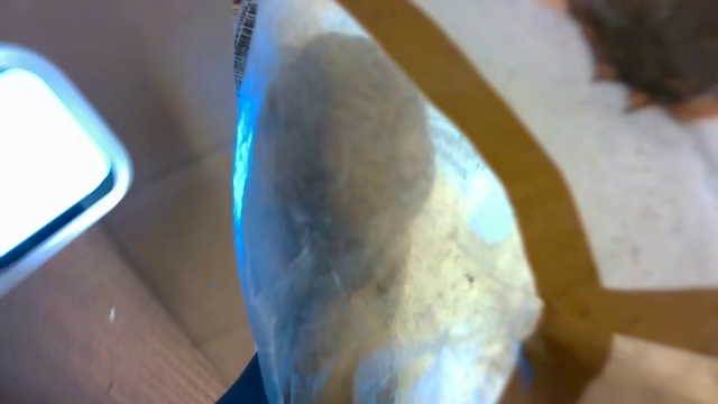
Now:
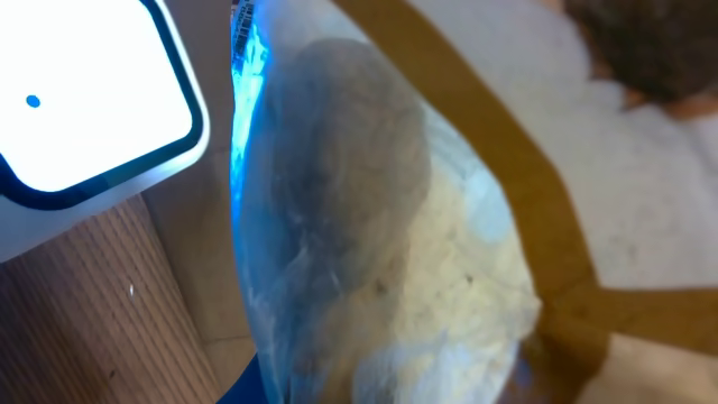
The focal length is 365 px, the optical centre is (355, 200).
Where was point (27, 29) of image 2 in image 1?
out of view
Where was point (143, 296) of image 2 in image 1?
[124, 317]
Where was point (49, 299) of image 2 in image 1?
[34, 338]
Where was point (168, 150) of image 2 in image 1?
[89, 196]
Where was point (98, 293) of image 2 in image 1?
[79, 323]
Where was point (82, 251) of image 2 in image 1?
[55, 292]
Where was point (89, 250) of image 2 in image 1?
[61, 290]
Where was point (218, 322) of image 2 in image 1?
[205, 322]
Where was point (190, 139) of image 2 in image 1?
[108, 181]
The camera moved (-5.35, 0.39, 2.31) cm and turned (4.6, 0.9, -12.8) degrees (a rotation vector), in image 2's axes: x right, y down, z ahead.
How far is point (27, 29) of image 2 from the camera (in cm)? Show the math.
In image 1: out of view, so can't triangulate
Estimated depth ≈ 11.5 cm
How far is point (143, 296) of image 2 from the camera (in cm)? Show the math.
In image 1: (124, 317)
Lens distortion: small
Corrected for the turn = (124, 317) rotated by (-4.6, -0.9, 12.8) degrees = (86, 294)
Disparity in x = 86 - 143 = -57 px
Pixels from centre = 86 - 355 = -269 px
Depth = (focal length × move right - pixels from centre × move ahead) / disparity = (365 × (-5.35) - (-269) × 2.31) / (-57) = (-1952.75 - (-621.39)) / (-57) = -1331.36 / (-57) = 23.4 cm
